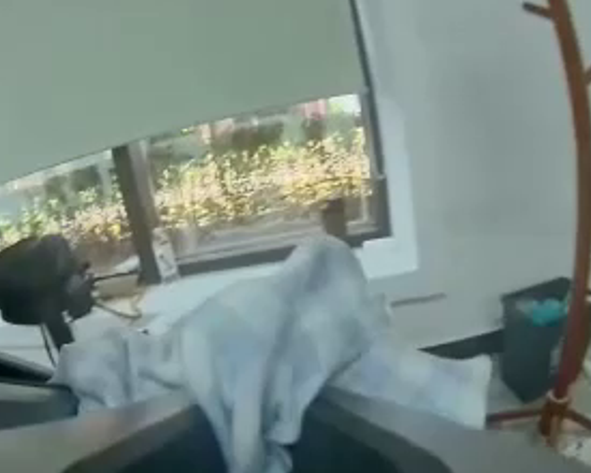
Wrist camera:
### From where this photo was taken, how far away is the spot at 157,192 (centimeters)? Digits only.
119.2

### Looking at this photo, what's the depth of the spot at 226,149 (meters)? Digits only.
1.164

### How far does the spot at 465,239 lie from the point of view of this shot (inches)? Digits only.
35.7

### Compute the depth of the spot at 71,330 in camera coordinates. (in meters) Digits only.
0.954

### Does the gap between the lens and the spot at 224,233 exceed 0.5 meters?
Yes

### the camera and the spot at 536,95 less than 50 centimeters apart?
No

